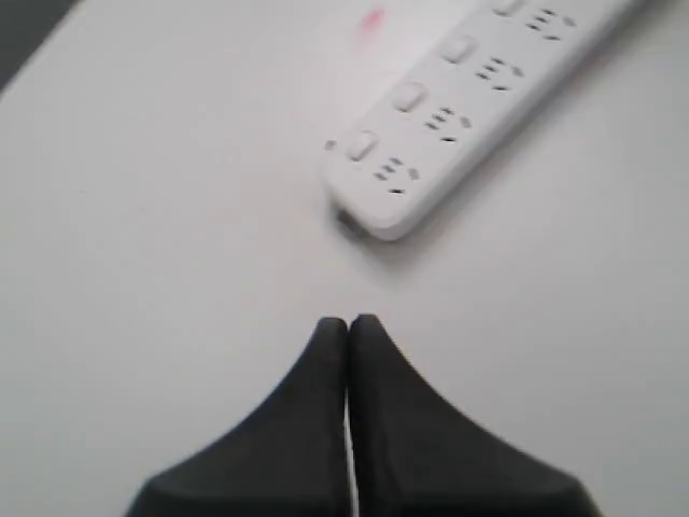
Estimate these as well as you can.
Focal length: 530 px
Query: Along the approach direction, how far is the power strip at (474, 97) past the fingertips, in inches? Just the number.
Result: 8.4
Query: How much lateral travel brings the tool tip in line with the power strip at (474, 97), in inches? Just the number. Use signs: + is right.
Result: 2.9
